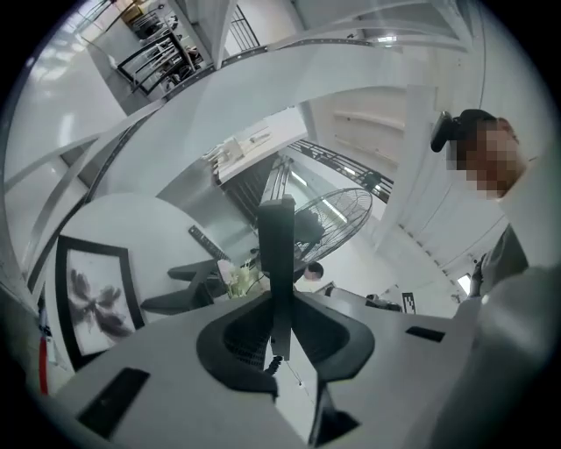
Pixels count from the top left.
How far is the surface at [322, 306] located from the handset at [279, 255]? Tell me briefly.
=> ~1.8 inches
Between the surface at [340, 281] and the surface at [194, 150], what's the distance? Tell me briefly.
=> 136.1 inches
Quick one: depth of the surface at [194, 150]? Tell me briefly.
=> Maybe 15.6 inches.
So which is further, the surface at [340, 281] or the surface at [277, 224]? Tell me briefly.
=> the surface at [340, 281]
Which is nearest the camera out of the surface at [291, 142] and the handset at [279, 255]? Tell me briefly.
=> The handset at [279, 255].
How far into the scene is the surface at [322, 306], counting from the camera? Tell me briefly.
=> About 3.0 inches from the camera.
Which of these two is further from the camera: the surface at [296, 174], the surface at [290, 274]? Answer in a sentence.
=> The surface at [296, 174] is farther.
